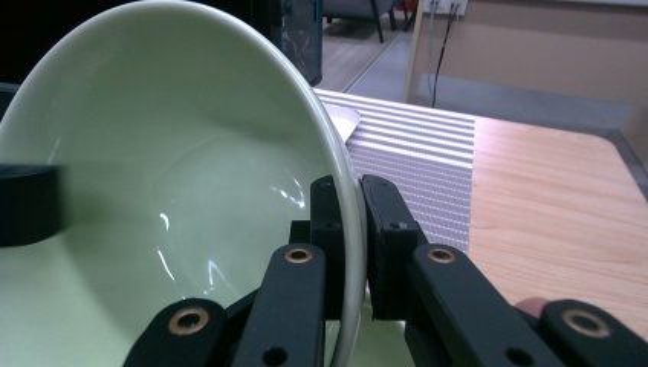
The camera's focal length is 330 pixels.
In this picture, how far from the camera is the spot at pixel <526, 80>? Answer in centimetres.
roughly 144.2cm
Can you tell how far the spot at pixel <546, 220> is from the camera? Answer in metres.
roughly 0.326m
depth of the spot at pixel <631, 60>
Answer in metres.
roughly 1.295m
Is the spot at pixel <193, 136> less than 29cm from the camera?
yes
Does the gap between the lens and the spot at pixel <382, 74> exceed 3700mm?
no
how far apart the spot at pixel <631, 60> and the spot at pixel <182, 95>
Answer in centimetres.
roughly 177.6cm
